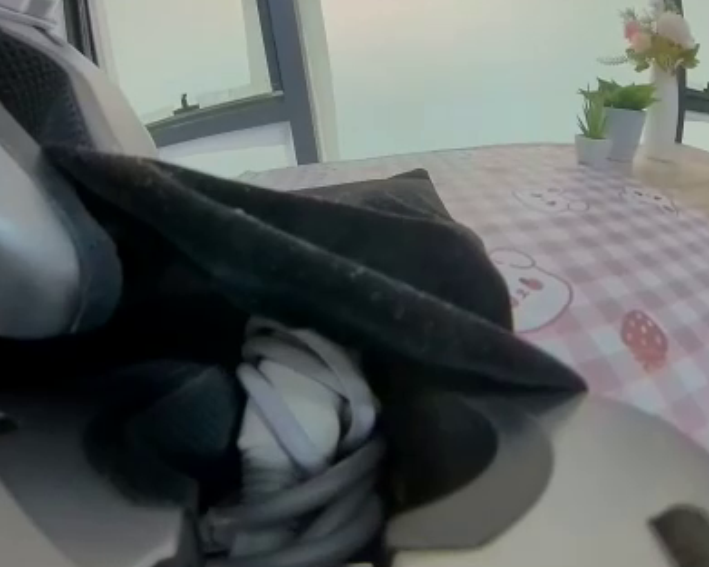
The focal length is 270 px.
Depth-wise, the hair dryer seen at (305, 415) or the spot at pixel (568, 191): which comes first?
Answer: The hair dryer seen at (305, 415).
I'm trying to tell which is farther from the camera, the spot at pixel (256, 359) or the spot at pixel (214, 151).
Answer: The spot at pixel (214, 151).
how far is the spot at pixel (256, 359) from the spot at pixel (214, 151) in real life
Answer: 1.05m.
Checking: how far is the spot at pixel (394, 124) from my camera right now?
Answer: 0.86m.
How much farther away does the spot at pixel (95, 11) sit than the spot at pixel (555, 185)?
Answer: 0.13m.
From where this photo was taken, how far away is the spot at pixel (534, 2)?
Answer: 0.58m.
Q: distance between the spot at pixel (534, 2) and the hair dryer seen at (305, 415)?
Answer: 1.30m.
